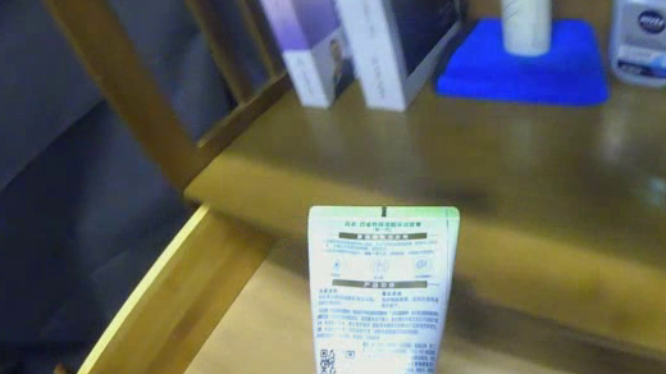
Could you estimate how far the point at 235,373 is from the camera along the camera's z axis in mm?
339

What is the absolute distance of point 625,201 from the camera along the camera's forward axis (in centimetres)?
21.3

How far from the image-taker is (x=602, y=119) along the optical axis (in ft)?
0.88

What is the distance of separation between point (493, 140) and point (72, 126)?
2.496 feet

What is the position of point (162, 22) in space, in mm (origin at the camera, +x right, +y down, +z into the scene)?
(-347, -379, 730)

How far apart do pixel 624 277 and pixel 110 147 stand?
0.87 metres

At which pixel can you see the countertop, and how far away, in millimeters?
(579, 181), 237 millimeters

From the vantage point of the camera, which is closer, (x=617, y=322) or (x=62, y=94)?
(x=617, y=322)

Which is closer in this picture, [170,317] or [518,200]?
[518,200]

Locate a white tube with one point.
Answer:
(378, 347)

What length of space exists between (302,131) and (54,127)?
603 millimetres

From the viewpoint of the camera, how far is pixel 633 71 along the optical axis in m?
0.29

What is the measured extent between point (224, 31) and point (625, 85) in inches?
13.89

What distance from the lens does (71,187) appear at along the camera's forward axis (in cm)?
73.1

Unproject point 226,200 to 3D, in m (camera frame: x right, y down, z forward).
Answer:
(-0.084, 0.011, 0.323)

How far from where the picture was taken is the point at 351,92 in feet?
1.27

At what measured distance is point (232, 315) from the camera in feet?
1.27

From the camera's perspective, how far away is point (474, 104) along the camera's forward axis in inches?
12.79

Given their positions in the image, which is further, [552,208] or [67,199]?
[67,199]

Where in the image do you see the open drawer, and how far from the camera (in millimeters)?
(169,322), 339 millimeters
